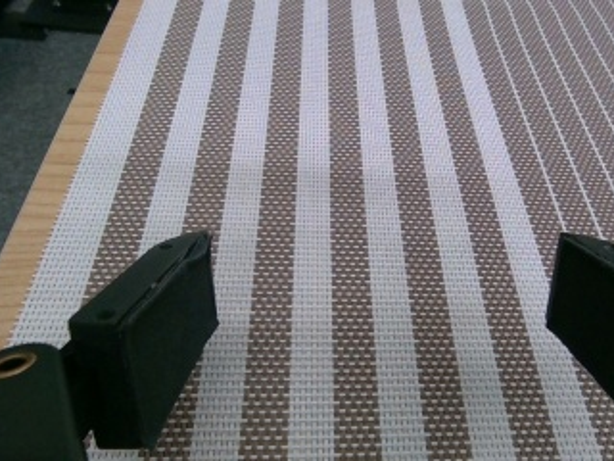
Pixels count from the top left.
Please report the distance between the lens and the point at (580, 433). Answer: 10.1cm.
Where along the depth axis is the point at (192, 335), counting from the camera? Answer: 8.6cm.
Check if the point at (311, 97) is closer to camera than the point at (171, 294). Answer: Nope.
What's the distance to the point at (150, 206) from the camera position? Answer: 13.5cm.
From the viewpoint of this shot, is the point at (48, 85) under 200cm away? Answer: Yep.
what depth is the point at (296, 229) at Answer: 13.2cm.
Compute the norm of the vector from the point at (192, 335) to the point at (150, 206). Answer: 6.2cm.
